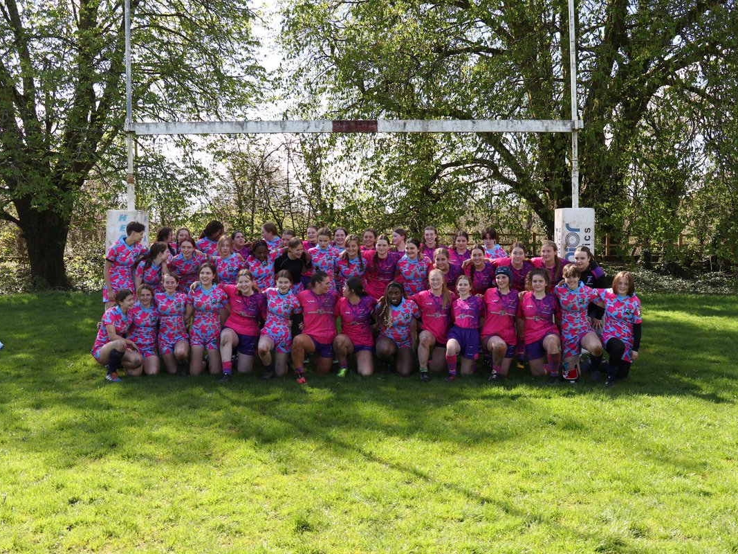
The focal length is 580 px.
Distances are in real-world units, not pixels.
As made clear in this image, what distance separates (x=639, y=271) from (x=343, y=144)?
7.71 meters

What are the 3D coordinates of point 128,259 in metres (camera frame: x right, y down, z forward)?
(-2.73, -0.20, 6.64)

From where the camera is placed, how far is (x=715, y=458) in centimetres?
384

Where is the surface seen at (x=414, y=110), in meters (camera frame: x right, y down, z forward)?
(0.95, -3.46, 12.02)

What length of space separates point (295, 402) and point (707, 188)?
9646 mm

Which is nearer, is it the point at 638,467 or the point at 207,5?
the point at 638,467

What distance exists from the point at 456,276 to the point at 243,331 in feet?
8.06

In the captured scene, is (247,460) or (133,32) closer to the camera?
(247,460)

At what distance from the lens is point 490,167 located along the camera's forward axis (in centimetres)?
1242

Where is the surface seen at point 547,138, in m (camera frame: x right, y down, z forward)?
(3.57, -2.77, 11.47)

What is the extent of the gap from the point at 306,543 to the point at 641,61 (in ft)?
35.7

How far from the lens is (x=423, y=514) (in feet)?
10.3

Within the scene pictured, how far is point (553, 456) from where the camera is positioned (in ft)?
12.8

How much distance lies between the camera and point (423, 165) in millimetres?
12117

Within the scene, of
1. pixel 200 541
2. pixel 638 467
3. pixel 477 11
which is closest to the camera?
pixel 200 541

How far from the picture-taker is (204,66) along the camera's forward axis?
13.2 m

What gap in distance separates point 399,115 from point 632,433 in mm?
9054

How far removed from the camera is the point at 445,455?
13.0 feet

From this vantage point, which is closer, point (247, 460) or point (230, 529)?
point (230, 529)

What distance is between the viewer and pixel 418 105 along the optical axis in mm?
12010

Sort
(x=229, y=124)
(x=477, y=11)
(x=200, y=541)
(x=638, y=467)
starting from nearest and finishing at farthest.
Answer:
(x=200, y=541)
(x=638, y=467)
(x=229, y=124)
(x=477, y=11)

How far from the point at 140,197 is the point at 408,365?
27.8ft

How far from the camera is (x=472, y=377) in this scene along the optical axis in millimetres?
5902
